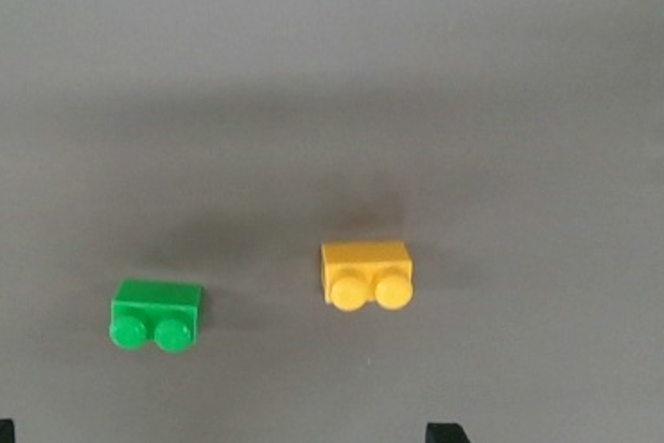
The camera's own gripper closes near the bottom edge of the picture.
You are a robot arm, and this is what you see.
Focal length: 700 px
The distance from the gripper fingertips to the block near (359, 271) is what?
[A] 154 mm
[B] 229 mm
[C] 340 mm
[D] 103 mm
[C]
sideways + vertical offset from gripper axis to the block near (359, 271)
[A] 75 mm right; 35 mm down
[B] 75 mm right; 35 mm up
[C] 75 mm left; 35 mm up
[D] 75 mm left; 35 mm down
[A]
